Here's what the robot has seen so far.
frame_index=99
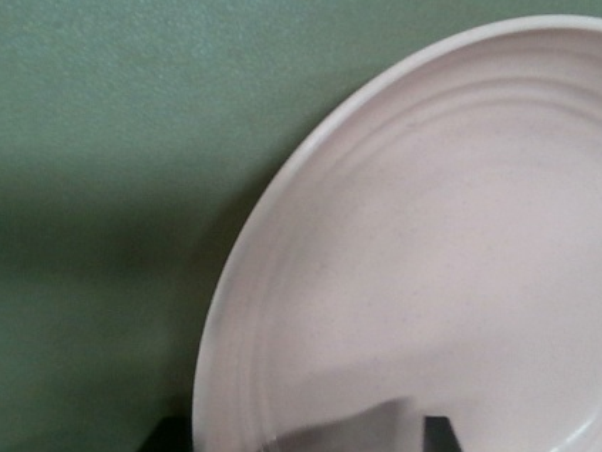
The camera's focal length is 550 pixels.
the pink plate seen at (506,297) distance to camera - 17.0 cm
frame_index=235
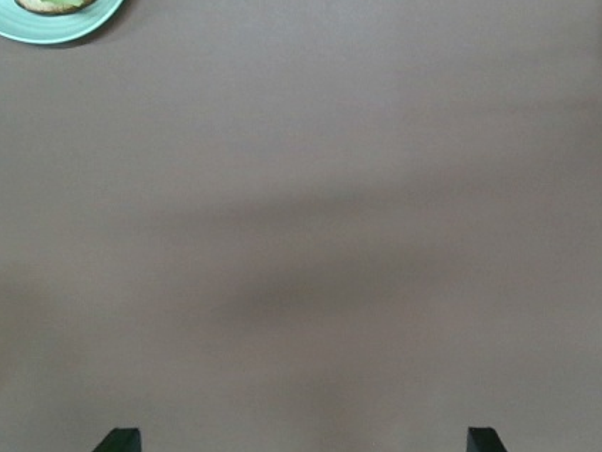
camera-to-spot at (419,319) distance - 63.4 cm
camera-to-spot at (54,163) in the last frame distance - 59.8 cm
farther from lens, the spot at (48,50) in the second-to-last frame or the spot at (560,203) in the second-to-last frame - the spot at (560,203) in the second-to-last frame
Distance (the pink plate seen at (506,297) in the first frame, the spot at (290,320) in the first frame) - 7.0 cm
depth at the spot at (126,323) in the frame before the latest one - 14.4 cm
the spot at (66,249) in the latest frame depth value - 62.4 cm
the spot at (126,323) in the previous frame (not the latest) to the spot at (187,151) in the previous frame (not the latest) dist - 4.7 cm
